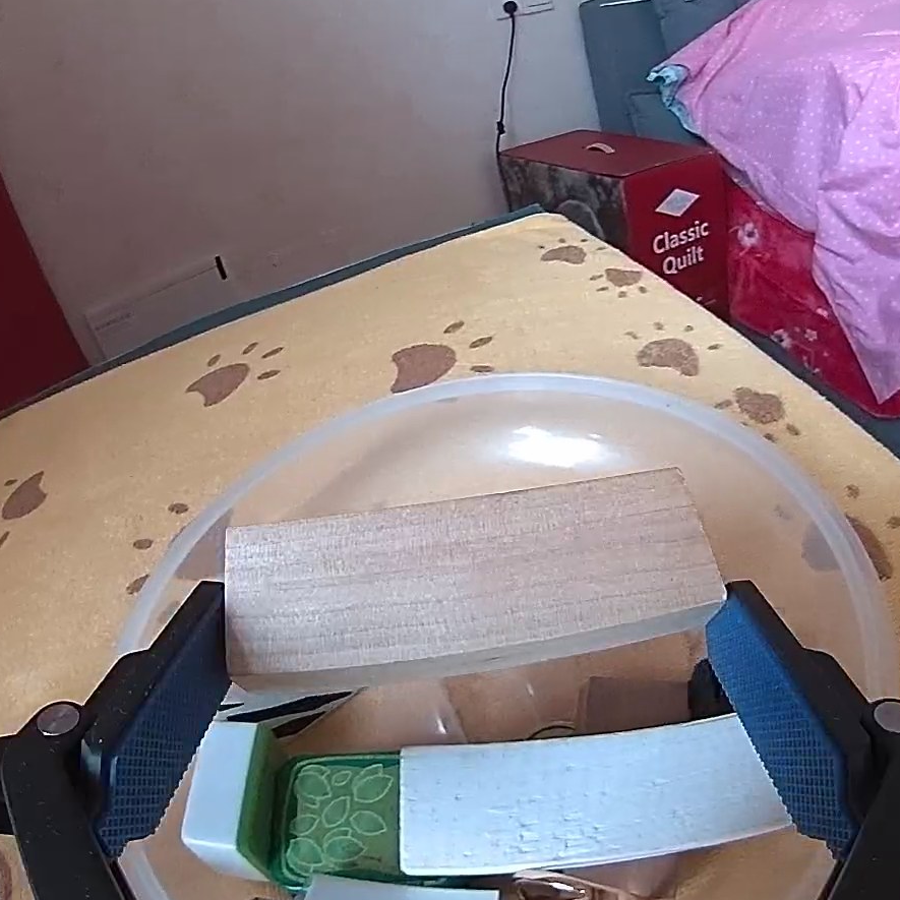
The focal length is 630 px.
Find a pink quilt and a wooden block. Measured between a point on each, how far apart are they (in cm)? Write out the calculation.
Pink quilt: at (896, 111), depth ~ 76.2 cm
Wooden block: at (586, 565), depth ~ 10.8 cm
Difference in the image plane ~ 83.1 cm
Depth difference = 76.2 - 10.8 = 65.4 cm
Straight-line distance = sqrt(difference in the image plane**2 + depth difference**2) = sqrt(83.1**2 + 65.4**2) = 105.7 cm
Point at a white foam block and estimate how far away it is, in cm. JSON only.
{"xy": [484, 808], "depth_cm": 11.3}
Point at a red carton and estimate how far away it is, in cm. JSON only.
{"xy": [654, 198], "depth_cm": 117.1}
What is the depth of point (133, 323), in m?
1.466
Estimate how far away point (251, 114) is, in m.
1.326
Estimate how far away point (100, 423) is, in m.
0.350
